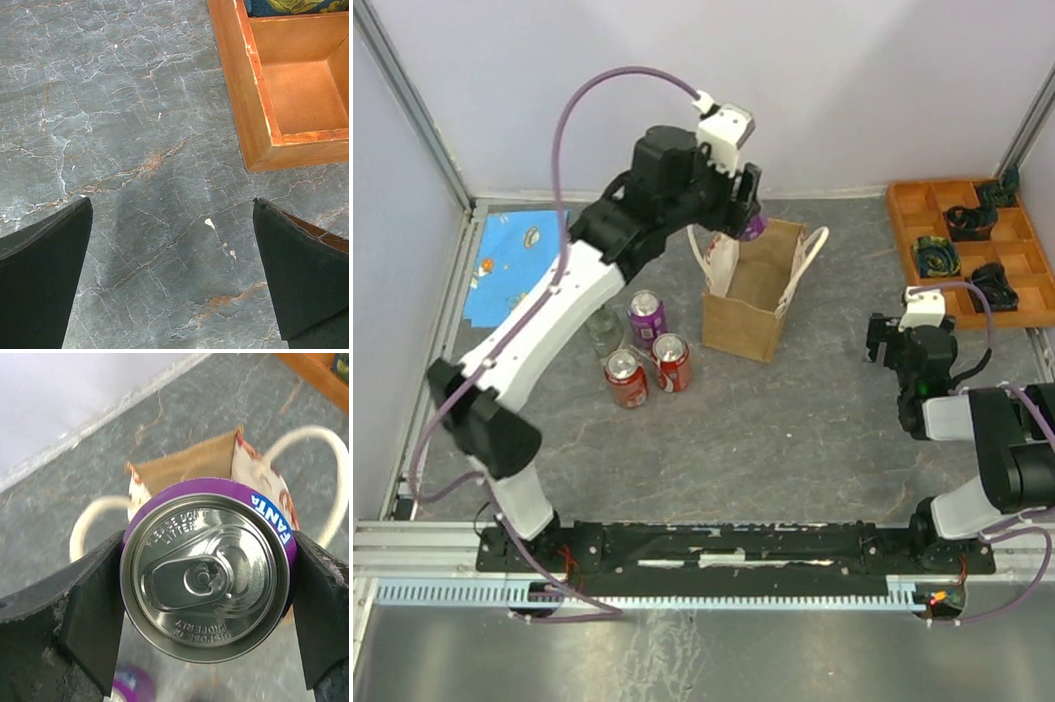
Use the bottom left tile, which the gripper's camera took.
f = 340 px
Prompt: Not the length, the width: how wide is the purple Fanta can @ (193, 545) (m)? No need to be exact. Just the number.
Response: 0.05

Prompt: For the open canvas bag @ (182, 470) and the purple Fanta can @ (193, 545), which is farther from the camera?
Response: open canvas bag

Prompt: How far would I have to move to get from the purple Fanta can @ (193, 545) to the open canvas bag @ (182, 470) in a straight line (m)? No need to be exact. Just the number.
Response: 0.27

